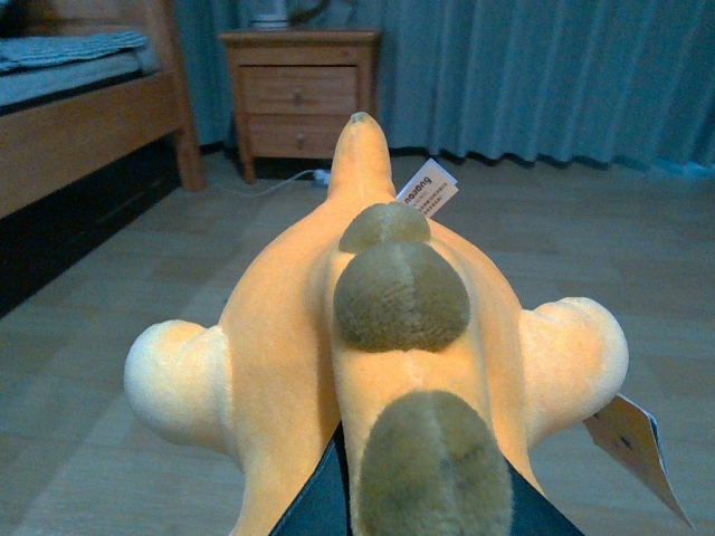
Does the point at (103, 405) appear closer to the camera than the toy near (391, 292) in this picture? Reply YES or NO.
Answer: NO
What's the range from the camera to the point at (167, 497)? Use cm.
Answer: 63 cm
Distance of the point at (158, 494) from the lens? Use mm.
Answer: 635 mm
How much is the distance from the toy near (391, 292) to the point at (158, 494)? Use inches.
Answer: 28 in
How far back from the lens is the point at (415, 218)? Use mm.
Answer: 93 mm
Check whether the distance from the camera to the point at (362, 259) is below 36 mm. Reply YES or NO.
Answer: NO
